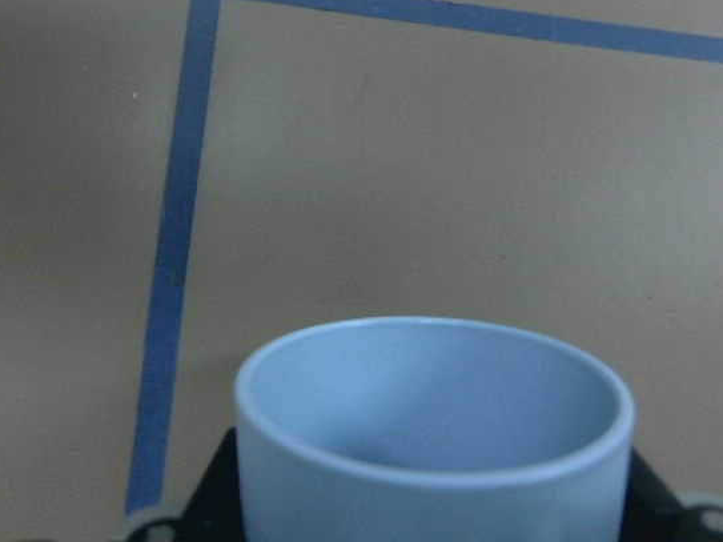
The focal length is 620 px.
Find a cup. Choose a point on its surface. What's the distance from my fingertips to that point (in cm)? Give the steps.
Where the fingertips would meet: pixel (416, 447), depth ~ 16.0 cm
Cup: pixel (389, 429), depth ~ 15.8 cm
Forward = object depth - fingertip depth = 15.8 - 16.0 = -0.2 cm
Right of the fingertips ~ -0.7 cm
Down from the fingertips ~ -0.5 cm
Straight-line distance = sqrt(forward**2 + right**2 + down**2) = sqrt((-0.2)**2 + (-0.7)**2 + (-0.5)**2) = 0.9 cm
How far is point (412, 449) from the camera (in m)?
0.156
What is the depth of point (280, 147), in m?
0.201
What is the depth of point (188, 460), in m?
0.183
